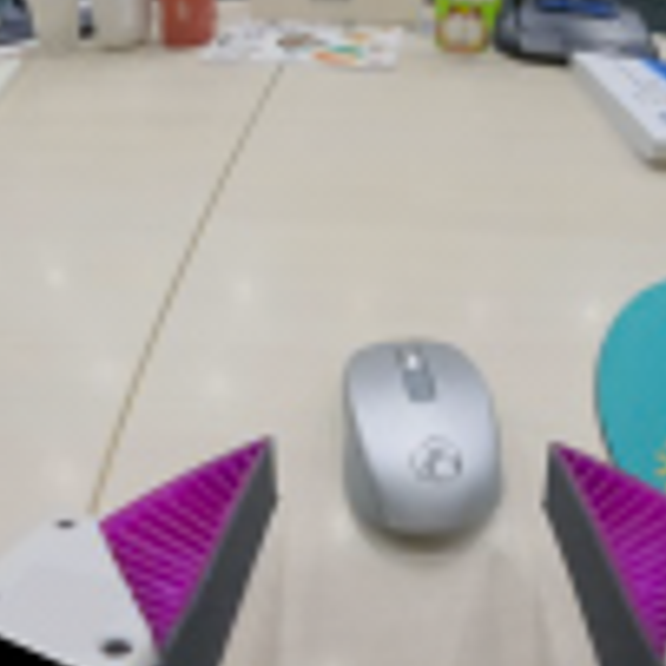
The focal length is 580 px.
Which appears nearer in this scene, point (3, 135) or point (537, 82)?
point (3, 135)

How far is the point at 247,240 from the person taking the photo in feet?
1.14

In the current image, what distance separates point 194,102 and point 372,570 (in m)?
0.43

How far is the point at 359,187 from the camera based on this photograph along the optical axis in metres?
0.38

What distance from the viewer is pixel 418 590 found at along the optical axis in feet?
0.67

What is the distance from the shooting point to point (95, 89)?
513 mm

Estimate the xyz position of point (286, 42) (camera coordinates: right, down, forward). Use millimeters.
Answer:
(-59, -317, 581)

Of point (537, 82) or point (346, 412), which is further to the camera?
point (537, 82)

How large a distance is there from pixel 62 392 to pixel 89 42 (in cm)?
55.0

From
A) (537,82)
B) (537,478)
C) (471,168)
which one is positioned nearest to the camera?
(537,478)

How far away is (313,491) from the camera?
23.6cm

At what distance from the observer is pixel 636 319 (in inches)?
11.47

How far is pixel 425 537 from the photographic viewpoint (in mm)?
219

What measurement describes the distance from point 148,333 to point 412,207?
0.610 feet

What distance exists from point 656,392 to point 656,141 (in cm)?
24.3

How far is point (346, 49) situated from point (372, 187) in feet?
0.89

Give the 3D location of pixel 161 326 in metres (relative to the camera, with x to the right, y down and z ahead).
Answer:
(-0.092, -0.001, 0.299)

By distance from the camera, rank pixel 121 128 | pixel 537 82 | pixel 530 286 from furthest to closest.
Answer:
pixel 537 82
pixel 121 128
pixel 530 286

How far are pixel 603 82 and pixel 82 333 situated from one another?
490mm

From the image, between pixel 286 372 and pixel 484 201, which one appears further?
pixel 484 201

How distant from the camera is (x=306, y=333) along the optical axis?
0.970ft

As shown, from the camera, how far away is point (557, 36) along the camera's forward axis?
0.54m

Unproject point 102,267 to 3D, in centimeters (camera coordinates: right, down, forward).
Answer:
(-14.1, -3.5, 33.0)
